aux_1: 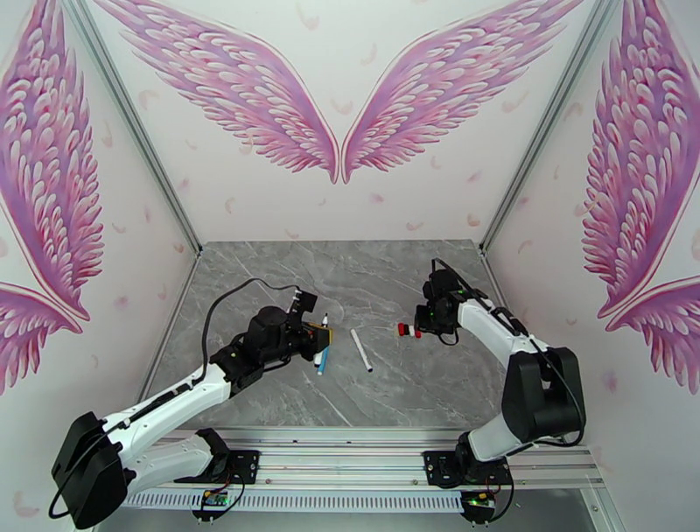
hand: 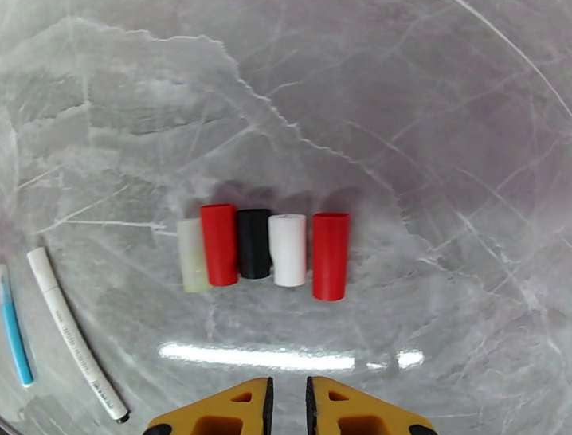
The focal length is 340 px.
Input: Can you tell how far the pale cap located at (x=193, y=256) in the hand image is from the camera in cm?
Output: 16.2
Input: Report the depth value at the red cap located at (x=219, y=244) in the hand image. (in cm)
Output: 15.5
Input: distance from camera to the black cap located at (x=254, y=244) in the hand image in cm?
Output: 15.3
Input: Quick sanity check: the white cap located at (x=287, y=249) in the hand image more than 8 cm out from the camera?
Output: Yes
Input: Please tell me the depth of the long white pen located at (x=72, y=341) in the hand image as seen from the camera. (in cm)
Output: 18.9
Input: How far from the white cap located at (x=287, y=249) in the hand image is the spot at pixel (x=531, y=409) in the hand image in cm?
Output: 20.4
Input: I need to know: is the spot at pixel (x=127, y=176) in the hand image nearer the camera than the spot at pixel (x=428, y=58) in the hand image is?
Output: No
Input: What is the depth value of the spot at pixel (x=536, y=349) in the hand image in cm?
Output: 14.4
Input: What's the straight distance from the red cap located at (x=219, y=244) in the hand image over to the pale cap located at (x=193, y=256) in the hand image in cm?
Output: 1.8
